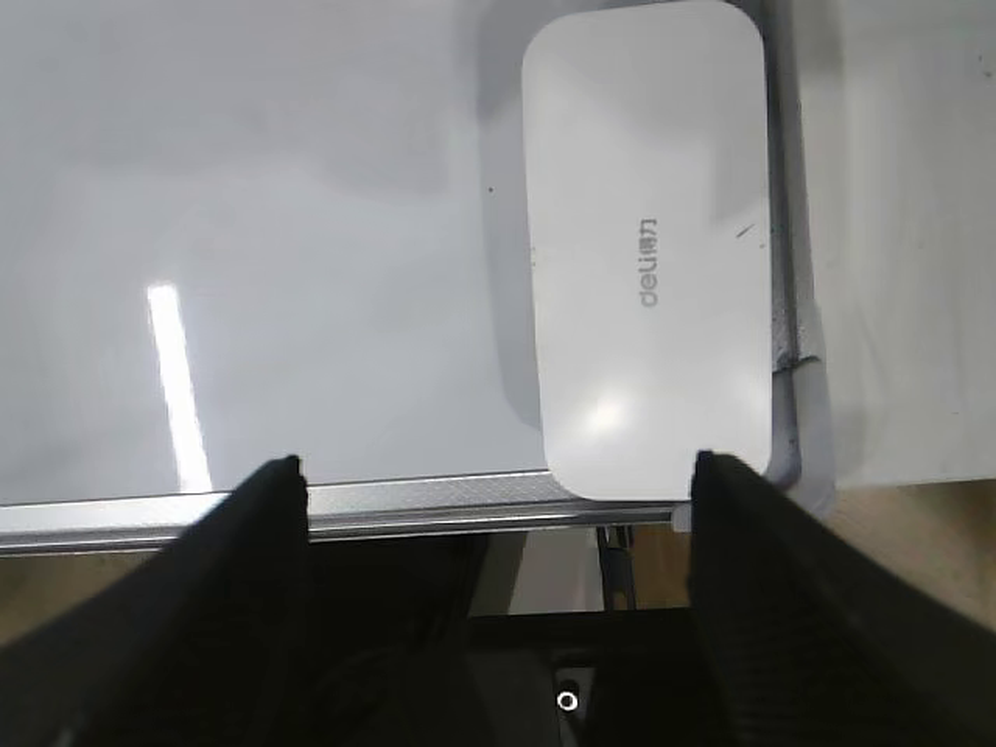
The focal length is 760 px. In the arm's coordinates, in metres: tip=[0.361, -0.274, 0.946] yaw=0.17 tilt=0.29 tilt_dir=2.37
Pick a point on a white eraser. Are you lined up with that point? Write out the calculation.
White eraser: at (649, 251)
Where the gripper would land: (545, 368)
Gap right in the image ≈ 0.028 m
Gap up in the image ≈ 0.033 m
Image right, in the arm's axes = (cos(yaw), sin(yaw)) = (cos(0.17), sin(0.17)) = (0.986, 0.169)
Image up, in the arm's axes = (-sin(yaw), cos(yaw)) = (-0.169, 0.986)
Move = gap right * image right + gap up * image up = 0.028 * (0.986, 0.169) + 0.033 * (-0.169, 0.986) = (0.022, 0.037) m
Goal = tip + move = (0.361, -0.274) + (0.022, 0.037) = (0.383, -0.237) m
Distance to move = sqrt(0.022^2 + 0.037^2) = 0.043 m
Lined up (within 0.02 m)? 0.043 >= 0.02, so no
